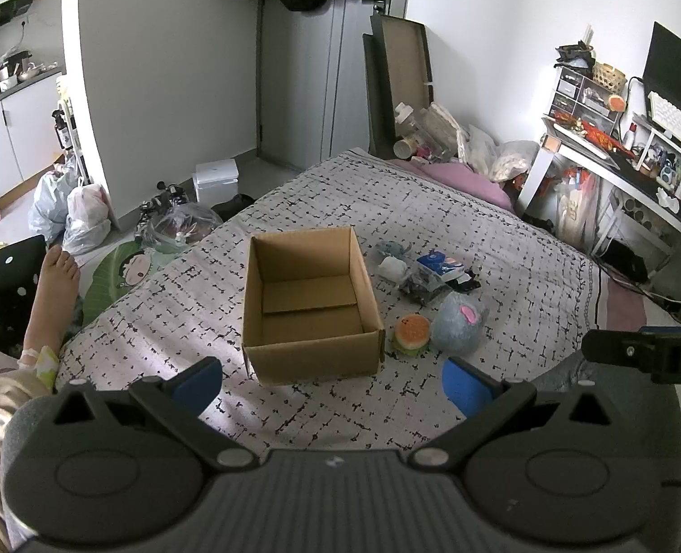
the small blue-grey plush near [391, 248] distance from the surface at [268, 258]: 22 cm
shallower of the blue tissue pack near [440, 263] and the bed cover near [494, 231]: the blue tissue pack
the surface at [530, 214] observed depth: 113 cm
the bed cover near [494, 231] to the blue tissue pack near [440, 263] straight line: 22 cm
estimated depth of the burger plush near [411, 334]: 43 cm
